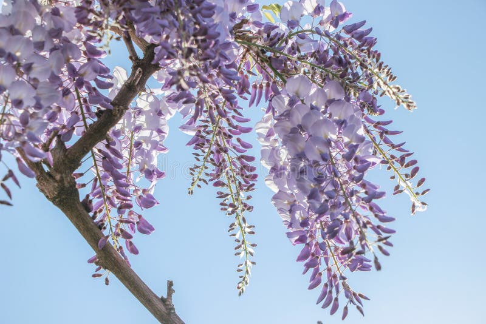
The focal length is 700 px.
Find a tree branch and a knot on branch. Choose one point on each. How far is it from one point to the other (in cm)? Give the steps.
Tree branch: pixel (110, 114), depth ~ 57.8 cm
Knot on branch: pixel (169, 297), depth ~ 62.9 cm
Gap in the image plane ~ 16.7 cm
Depth gap = 62.9 - 57.8 = 5.1 cm
Straight-line distance = sqrt(gap in the image plane**2 + depth gap**2) = sqrt(16.7**2 + 5.1**2) = 17.5 cm
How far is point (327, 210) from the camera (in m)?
0.542
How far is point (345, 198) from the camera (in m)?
0.543
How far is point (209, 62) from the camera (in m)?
0.544
